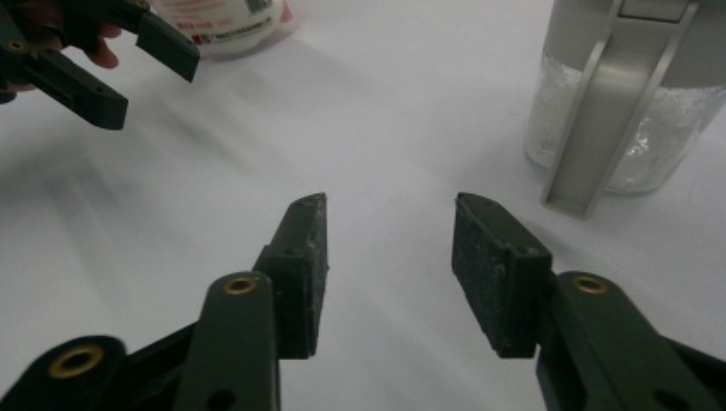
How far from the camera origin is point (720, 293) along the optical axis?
15.5cm

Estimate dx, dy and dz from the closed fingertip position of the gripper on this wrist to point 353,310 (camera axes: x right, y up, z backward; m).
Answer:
(-0.013, -0.046, -0.071)

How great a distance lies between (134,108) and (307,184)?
8.38 inches

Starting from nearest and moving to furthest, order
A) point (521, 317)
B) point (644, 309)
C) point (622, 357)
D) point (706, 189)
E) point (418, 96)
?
1. point (622, 357)
2. point (521, 317)
3. point (644, 309)
4. point (706, 189)
5. point (418, 96)

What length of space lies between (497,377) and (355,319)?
67 millimetres

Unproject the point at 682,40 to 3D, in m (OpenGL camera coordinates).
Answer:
(0.104, 0.053, -0.120)

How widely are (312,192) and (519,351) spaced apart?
174 millimetres

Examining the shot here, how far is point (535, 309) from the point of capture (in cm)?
7.6

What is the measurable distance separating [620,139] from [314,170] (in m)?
0.169

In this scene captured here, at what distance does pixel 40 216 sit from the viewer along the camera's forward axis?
0.278m

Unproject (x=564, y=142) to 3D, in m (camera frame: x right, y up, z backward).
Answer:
(0.079, 0.024, -0.144)

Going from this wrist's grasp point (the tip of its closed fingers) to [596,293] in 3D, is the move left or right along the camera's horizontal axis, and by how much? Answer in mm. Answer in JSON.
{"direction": "right", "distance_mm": 33}

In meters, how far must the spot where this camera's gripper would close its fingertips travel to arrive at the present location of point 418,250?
0.088

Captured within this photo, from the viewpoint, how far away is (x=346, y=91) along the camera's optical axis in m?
0.290

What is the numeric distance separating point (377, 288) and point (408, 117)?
0.127 m

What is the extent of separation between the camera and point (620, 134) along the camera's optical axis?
132mm

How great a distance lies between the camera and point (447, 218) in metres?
0.204

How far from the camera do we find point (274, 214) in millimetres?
231

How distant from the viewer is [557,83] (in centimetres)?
16.2

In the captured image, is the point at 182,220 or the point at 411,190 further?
the point at 182,220

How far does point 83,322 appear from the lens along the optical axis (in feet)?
0.700

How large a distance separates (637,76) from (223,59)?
0.342 m

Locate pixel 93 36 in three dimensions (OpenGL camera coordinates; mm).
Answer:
(-180, 112, -246)

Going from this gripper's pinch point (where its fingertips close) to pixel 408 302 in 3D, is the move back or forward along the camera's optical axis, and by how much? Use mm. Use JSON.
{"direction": "forward", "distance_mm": 68}

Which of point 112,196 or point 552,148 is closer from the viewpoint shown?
point 552,148

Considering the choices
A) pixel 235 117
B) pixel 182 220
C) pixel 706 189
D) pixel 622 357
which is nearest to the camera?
pixel 622 357

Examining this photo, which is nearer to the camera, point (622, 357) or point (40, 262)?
point (622, 357)
